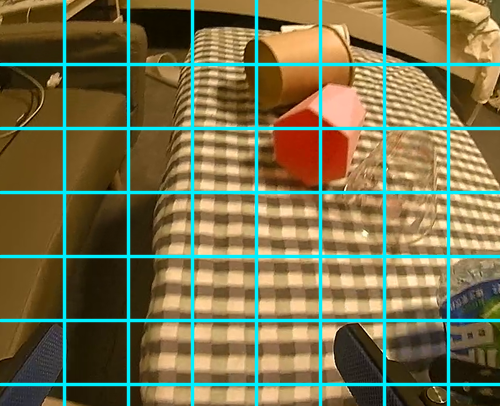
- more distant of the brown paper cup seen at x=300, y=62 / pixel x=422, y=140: Pixel x=422, y=140
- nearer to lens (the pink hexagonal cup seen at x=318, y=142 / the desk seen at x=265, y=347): The desk
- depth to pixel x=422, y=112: 40.2 cm
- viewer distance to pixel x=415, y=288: 22.9 cm
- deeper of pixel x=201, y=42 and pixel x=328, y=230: Pixel x=201, y=42
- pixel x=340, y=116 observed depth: 24.6 cm
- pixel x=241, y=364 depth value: 17.6 cm
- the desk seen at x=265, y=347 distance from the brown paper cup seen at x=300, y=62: 24.2 cm
